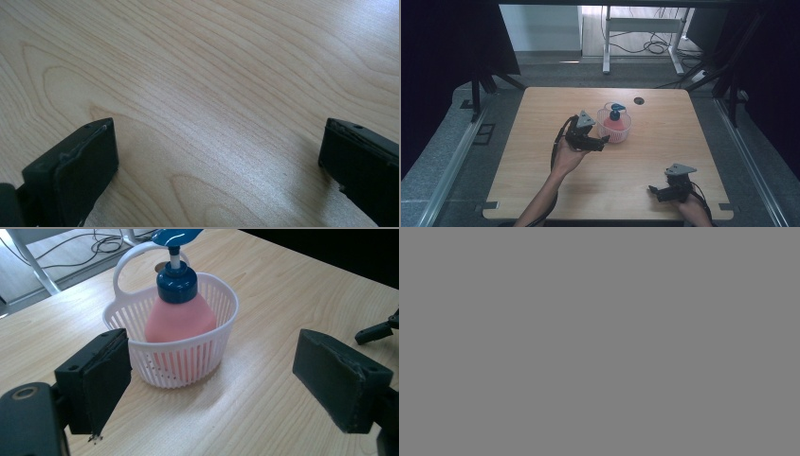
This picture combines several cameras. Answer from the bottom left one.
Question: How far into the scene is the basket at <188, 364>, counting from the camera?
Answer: 0.217 m

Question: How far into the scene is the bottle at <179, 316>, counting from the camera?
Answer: 0.191 m

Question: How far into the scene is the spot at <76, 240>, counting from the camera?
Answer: 1.822 m

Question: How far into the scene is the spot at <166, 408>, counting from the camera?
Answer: 0.243 m

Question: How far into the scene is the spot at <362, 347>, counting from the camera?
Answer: 0.295 m

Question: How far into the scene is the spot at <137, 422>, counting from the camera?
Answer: 0.233 m

